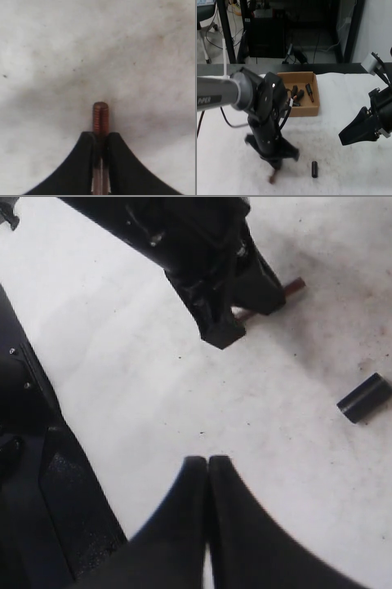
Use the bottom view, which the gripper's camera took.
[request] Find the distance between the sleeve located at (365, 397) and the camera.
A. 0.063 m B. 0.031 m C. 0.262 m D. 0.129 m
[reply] C.
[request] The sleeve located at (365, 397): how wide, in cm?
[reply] 1.7 cm
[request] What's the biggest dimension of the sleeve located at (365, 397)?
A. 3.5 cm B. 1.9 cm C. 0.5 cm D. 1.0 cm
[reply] A.
